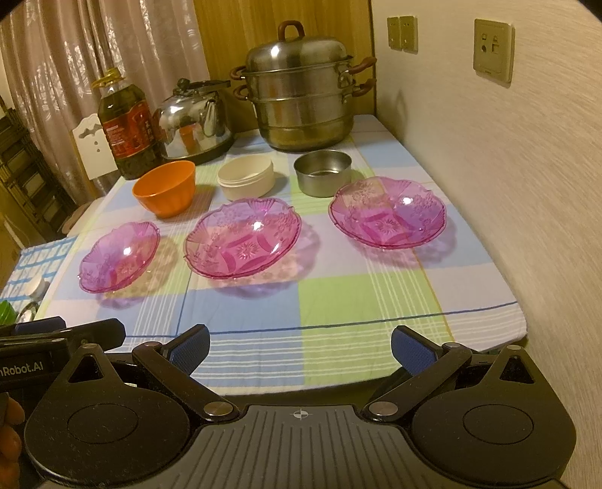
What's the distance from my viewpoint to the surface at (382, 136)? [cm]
about 69.1 cm
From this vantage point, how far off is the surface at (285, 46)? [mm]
about 494 mm
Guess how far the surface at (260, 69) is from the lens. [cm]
about 54.2 cm
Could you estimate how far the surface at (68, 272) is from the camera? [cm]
about 47.2 cm
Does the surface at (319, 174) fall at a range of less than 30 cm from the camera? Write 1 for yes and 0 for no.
0
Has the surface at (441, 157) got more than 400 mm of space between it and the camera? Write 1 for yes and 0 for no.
1
